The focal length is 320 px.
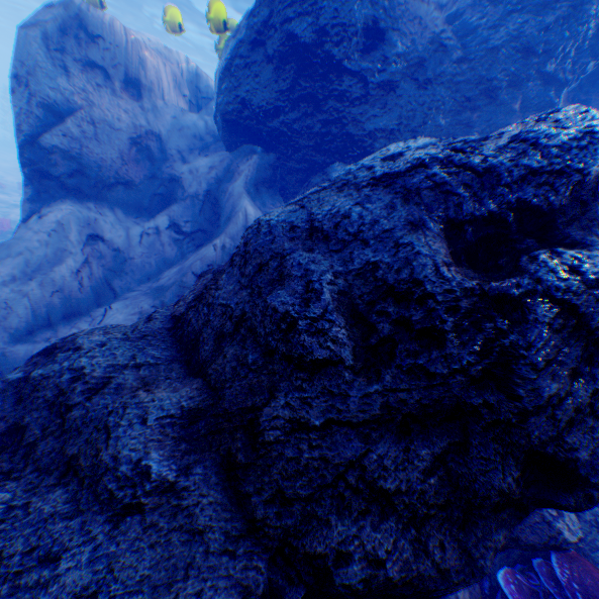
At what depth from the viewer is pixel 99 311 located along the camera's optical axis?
637 centimetres

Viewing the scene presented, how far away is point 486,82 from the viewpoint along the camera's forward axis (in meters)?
5.84

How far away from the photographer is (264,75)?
5958mm

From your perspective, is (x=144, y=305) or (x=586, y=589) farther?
(x=144, y=305)

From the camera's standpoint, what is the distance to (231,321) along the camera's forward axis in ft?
6.81

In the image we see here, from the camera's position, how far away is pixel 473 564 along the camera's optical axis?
60.3 inches

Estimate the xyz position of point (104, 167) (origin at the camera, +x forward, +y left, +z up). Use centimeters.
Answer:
(694, 411, 278)

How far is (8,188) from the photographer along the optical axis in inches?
723

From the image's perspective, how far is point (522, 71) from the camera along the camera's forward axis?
5779 millimetres

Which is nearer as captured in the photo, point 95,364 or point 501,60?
point 95,364

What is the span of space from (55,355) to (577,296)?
139 inches

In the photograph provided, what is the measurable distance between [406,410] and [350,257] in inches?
36.4

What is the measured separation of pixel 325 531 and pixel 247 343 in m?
1.05

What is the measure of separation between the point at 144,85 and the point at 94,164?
7.59 feet

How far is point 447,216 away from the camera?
204 centimetres

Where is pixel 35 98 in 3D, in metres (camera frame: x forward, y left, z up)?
(6.19, 4.92, 3.74)

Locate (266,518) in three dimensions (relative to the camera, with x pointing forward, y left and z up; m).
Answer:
(1.60, 0.17, -1.11)

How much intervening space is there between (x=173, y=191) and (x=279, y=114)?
330 cm

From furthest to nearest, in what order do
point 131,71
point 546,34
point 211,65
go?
point 211,65, point 131,71, point 546,34

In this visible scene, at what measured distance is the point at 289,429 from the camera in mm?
1648

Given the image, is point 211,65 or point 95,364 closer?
point 95,364

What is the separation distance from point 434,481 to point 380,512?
0.31 metres

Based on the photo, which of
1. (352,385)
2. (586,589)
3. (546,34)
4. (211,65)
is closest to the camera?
(352,385)
